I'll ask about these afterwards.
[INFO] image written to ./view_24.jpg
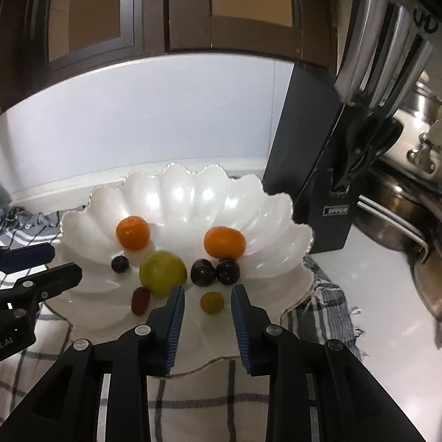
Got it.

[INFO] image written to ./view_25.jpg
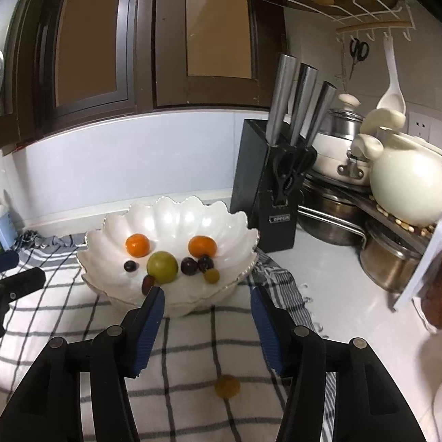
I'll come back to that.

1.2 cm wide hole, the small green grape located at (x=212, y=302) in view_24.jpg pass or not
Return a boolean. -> false
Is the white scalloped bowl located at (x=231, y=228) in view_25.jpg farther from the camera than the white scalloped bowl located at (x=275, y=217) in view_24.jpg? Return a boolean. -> true
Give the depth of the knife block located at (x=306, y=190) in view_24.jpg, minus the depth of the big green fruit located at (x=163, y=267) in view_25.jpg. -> -8 cm
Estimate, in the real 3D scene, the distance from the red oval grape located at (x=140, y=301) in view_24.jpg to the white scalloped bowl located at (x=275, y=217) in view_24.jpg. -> ~18 cm
